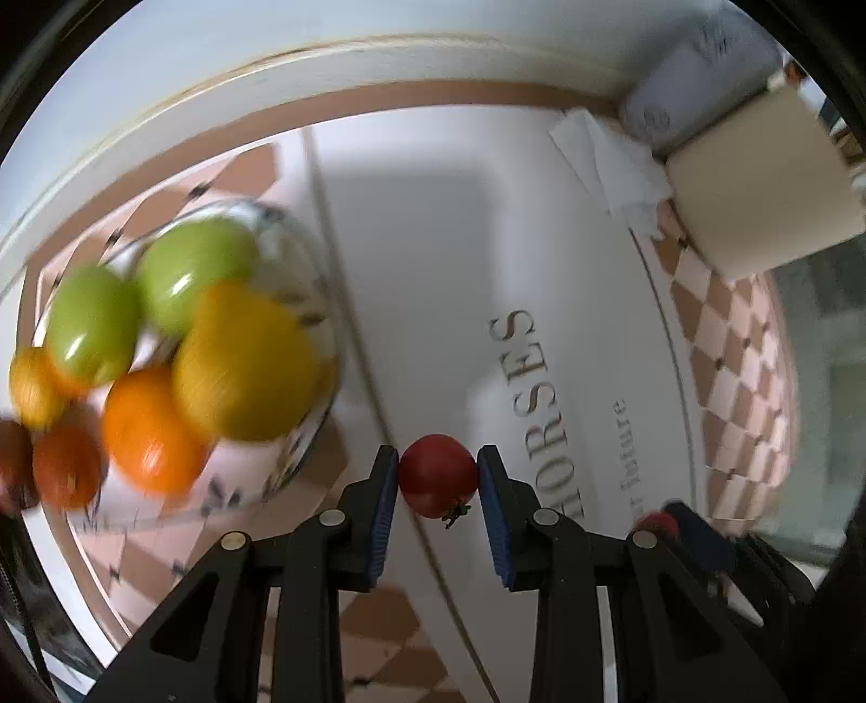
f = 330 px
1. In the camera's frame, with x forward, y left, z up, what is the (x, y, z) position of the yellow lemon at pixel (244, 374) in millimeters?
102, 66, -2
